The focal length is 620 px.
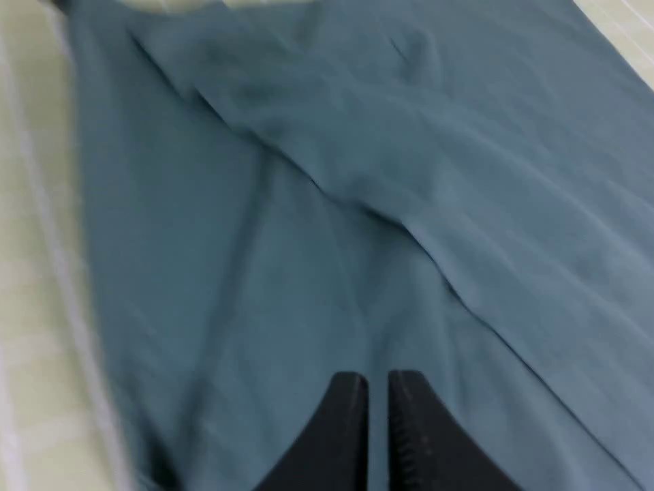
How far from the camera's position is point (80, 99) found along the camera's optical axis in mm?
425

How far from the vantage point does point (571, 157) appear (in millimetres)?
473

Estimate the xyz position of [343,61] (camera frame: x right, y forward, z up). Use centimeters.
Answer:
(1.4, 49.7, 14.7)

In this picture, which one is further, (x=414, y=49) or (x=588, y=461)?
(x=414, y=49)

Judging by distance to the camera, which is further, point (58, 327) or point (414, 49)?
point (414, 49)

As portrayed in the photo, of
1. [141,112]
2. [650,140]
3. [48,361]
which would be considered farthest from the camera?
[650,140]

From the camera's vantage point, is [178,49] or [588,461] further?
[178,49]

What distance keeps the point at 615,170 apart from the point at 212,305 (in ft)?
1.068

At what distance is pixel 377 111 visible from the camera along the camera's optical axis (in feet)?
1.531

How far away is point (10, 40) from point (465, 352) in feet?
1.227

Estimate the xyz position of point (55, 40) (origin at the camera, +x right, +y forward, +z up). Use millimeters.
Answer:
(-192, 454, 145)

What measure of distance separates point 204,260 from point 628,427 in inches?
10.44

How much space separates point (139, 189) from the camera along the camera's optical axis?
15.26 inches

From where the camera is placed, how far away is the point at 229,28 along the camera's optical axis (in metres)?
0.497

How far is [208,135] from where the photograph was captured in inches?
16.73

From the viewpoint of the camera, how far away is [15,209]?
1.198 ft

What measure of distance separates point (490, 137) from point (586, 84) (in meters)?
0.127

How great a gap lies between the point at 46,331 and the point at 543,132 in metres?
0.378

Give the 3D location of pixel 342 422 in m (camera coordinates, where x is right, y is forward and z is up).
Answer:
(0.002, 0.092, -0.027)

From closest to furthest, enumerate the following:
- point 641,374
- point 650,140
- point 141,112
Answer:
point 641,374 < point 141,112 < point 650,140

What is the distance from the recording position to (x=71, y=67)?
1.449 ft

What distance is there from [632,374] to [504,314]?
86 millimetres

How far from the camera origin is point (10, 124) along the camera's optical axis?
0.402m
